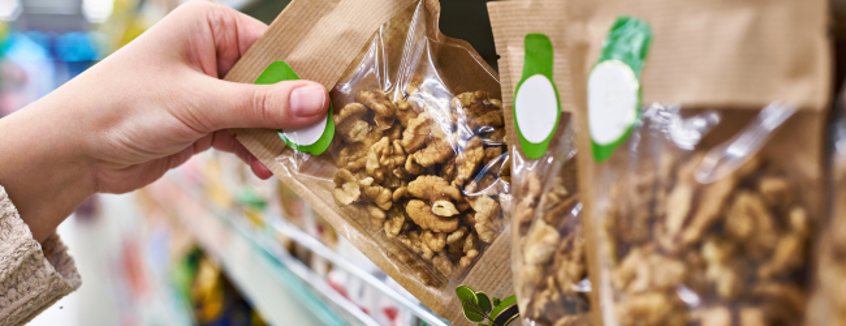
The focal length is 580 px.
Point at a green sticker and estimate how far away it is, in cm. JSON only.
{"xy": [617, 86], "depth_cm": 25.0}
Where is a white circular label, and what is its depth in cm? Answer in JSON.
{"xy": [611, 101], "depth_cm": 25.2}
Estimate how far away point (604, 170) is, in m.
0.26
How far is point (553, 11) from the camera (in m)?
0.32
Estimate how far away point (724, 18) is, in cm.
21.9
